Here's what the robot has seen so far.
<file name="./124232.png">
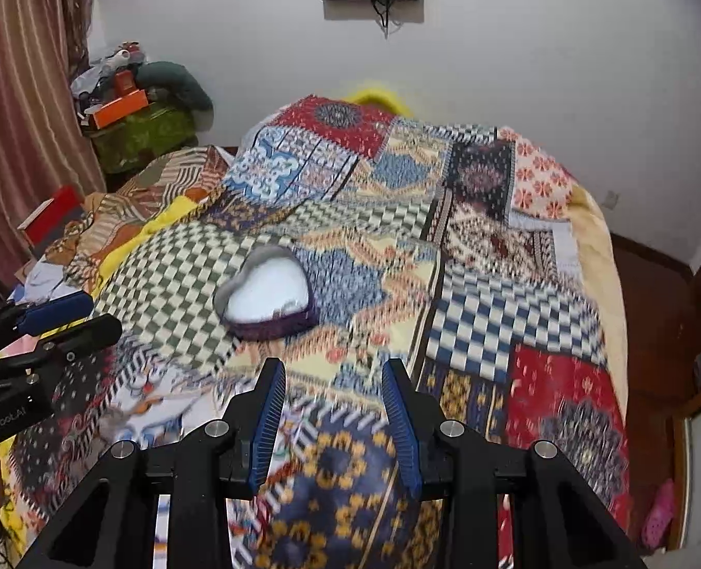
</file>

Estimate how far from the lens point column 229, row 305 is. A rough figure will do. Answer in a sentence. I'd say 300 mm.
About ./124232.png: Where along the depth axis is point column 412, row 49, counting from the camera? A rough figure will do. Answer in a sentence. I'd say 1026 mm.
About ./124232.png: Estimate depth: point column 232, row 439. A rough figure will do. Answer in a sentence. I'd estimate 71 mm.
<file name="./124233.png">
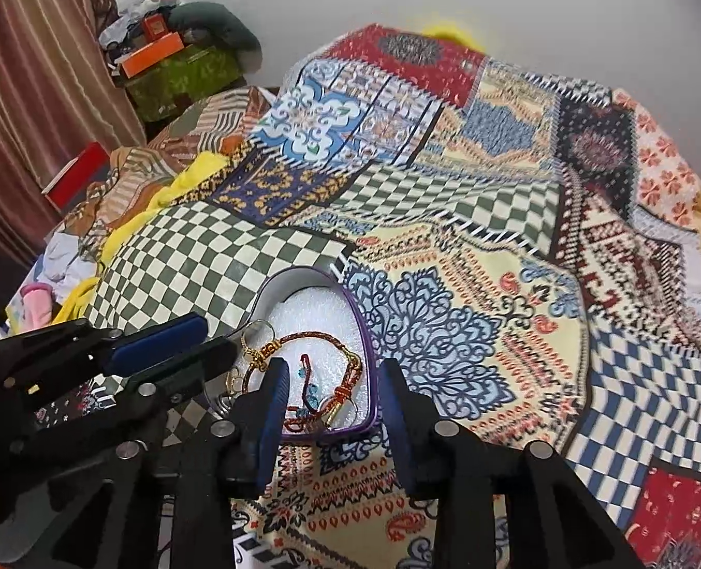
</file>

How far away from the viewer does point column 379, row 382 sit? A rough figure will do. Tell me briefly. Roughly 117 mm.
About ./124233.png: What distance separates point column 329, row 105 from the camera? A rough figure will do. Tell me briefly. Depth: 377 mm.
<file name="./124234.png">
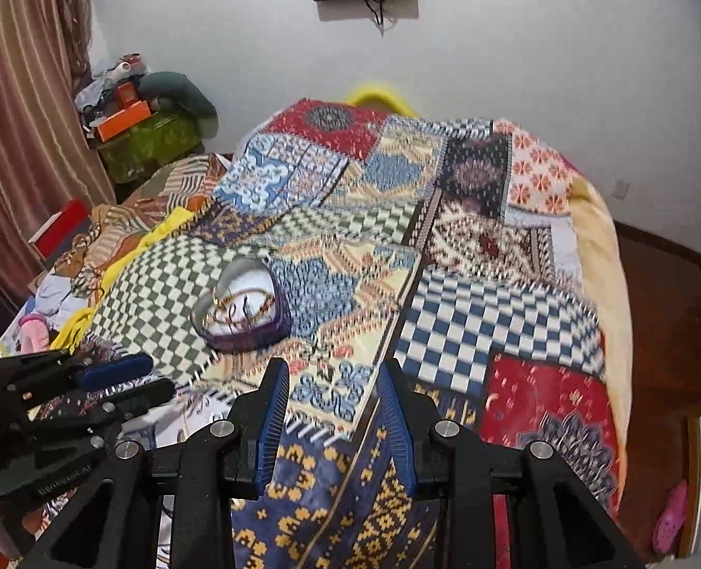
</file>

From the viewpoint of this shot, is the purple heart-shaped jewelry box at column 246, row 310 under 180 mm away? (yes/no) No.
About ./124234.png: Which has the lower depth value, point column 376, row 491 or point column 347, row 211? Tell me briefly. point column 376, row 491
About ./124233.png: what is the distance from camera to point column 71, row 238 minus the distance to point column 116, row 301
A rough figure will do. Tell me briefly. Roughly 316 mm.
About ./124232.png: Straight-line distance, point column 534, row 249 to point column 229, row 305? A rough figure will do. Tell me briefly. Straight line: 469 mm.
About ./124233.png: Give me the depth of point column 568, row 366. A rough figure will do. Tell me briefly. Close to 140 mm.
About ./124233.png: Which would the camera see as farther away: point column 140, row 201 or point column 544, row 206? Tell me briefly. Point column 140, row 201, I'd say.
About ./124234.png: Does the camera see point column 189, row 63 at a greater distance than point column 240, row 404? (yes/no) Yes.
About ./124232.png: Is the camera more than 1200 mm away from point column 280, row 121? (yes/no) No.
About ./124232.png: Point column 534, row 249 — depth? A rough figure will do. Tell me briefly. 472 mm, roughly.
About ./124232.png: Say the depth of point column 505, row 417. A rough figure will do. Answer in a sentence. The camera is 231 mm from point column 505, row 417.
